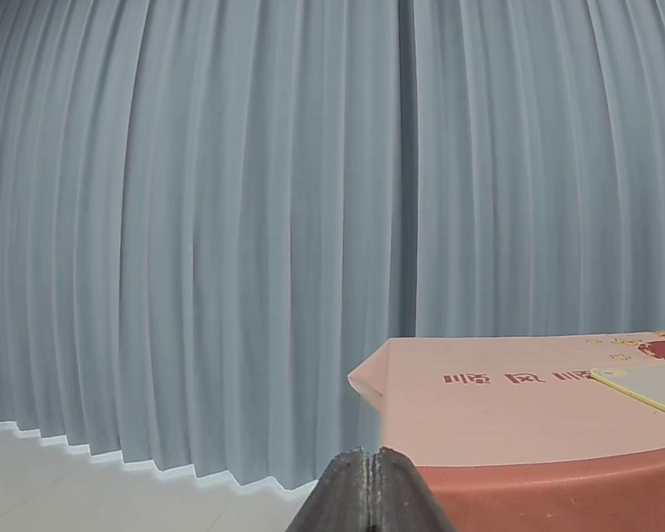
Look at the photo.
**From where the camera stands, is pixel (x=579, y=88) or pixel (x=97, y=278) closer?**
Pixel (x=579, y=88)

**From where this photo was taken, how far away is pixel (x=133, y=48)?**
Approximately 1.51m

**What's the distance between pixel (x=550, y=179) and pixel (x=579, y=88)?**
Approximately 0.43m

**Tell me the distance from the viewpoint to pixel (x=652, y=341).**
Approximately 0.62m

**What's the camera's distance to pixel (x=583, y=12)?**
Approximately 1.20m

